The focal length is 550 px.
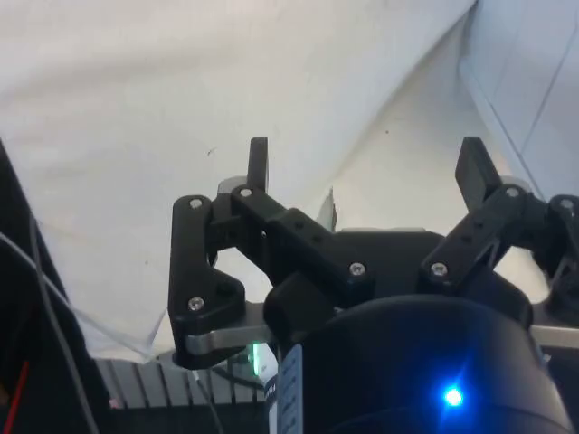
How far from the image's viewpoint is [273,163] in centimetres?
64.5

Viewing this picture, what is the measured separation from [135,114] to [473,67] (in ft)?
1.150

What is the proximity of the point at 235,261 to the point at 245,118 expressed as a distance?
230 mm

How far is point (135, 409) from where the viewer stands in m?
1.004

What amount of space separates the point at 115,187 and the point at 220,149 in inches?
5.47

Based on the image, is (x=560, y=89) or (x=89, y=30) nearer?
(x=560, y=89)

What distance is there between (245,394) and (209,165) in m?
0.534

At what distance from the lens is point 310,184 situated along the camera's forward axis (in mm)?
663

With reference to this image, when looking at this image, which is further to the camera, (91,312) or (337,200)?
(91,312)

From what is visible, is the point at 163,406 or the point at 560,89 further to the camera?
the point at 163,406

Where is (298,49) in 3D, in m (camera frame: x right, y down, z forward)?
(0.007, -0.177, 0.550)

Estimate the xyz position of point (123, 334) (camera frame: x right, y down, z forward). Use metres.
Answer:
(-0.260, 0.168, 0.857)

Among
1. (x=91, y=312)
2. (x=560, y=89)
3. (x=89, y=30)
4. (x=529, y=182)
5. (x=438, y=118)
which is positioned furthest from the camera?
(x=91, y=312)

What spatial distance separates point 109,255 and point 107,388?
1.097 ft

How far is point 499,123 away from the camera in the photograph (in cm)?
47.7

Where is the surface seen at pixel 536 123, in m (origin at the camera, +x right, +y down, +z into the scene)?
(0.184, -0.078, 0.416)

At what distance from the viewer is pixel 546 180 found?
40.1 centimetres

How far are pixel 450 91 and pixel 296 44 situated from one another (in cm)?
17.5

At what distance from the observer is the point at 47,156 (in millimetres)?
624

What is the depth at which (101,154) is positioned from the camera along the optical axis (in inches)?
24.67

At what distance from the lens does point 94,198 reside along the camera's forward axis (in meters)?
0.671

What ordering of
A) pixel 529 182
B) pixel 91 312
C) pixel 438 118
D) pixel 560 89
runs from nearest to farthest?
pixel 560 89, pixel 529 182, pixel 438 118, pixel 91 312

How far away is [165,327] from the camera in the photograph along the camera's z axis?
85.8 centimetres
